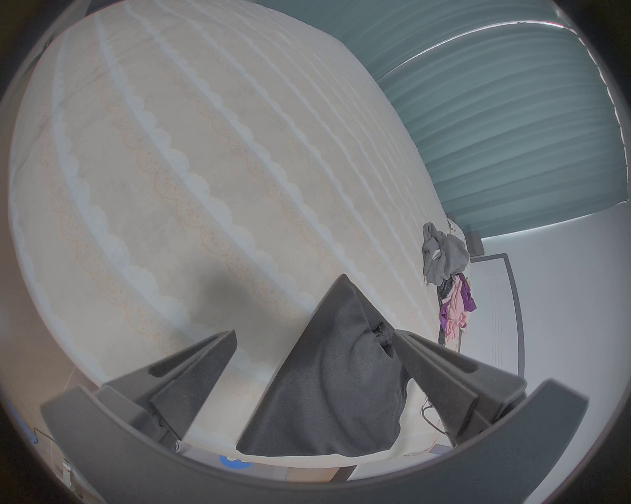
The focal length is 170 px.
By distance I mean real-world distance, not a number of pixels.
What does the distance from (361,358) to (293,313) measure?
0.101 m

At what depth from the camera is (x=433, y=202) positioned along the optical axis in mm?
801

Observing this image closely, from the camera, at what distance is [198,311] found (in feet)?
0.340

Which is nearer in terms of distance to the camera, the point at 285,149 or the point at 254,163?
the point at 254,163

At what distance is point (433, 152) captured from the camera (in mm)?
1101

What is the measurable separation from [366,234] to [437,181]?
153.0cm

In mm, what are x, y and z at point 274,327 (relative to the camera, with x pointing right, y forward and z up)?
(-35, 139, -66)

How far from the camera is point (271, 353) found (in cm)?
13.2

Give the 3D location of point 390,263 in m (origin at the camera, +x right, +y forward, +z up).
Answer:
(0.136, 0.293, -0.020)

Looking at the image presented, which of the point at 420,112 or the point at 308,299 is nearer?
the point at 308,299

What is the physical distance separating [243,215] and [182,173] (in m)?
0.062

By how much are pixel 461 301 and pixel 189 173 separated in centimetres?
80.1

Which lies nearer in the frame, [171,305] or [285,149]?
[171,305]

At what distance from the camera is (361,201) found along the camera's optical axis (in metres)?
0.263

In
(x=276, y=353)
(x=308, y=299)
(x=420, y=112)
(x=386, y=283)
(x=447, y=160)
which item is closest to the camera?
(x=276, y=353)

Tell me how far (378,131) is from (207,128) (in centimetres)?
47.0

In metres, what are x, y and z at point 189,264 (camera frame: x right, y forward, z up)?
(-0.089, 0.105, -0.009)

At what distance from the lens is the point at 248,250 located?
0.450ft

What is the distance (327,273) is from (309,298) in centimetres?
3.7

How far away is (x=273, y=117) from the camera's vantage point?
174mm

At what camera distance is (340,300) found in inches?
7.01

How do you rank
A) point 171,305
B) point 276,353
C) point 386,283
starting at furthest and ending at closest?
1. point 386,283
2. point 276,353
3. point 171,305

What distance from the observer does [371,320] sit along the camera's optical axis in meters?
0.213
